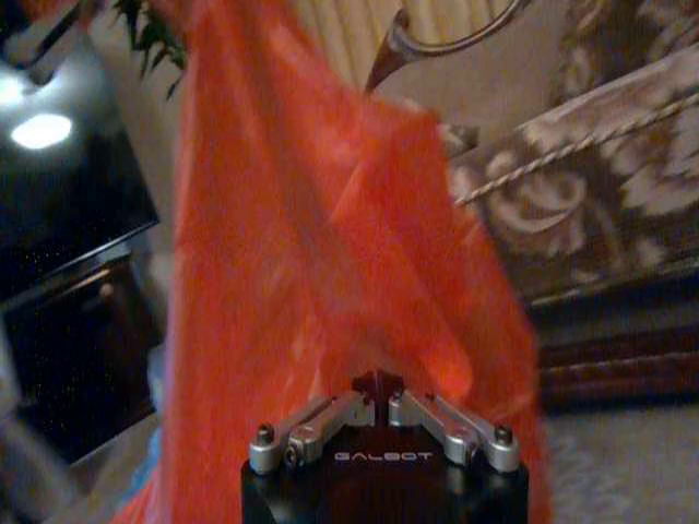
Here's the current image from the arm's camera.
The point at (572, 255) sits 546 mm from the camera.
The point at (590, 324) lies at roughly 648 mm from the camera.
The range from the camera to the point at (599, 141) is 516 mm.
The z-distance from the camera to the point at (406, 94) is 1507 mm.
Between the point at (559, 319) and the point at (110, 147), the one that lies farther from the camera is the point at (110, 147).
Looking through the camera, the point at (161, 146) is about 2072 mm away.
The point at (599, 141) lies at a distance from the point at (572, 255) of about 130 mm.
